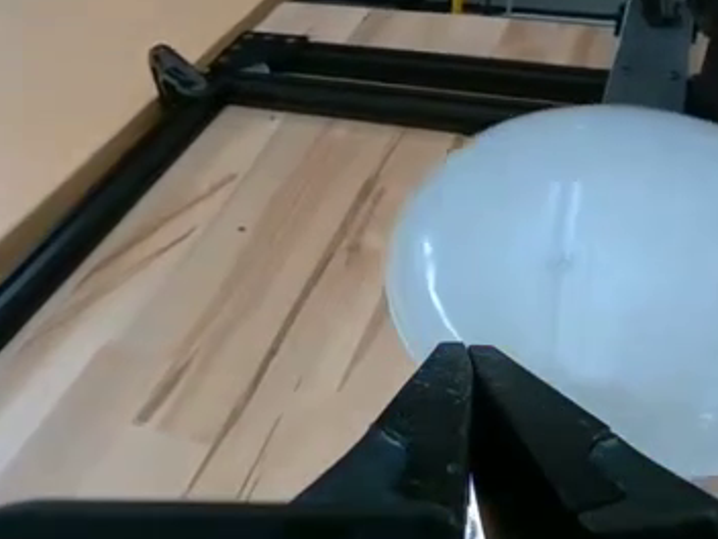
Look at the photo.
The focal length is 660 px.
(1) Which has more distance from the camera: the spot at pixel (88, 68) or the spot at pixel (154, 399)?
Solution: The spot at pixel (88, 68)
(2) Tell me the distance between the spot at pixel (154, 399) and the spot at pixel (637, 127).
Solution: Roughly 256 millimetres
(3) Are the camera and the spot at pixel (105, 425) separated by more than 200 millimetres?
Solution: Yes
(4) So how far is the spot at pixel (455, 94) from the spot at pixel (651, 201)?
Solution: Roughly 343 millimetres
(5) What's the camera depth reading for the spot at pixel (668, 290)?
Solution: Roughly 125 millimetres
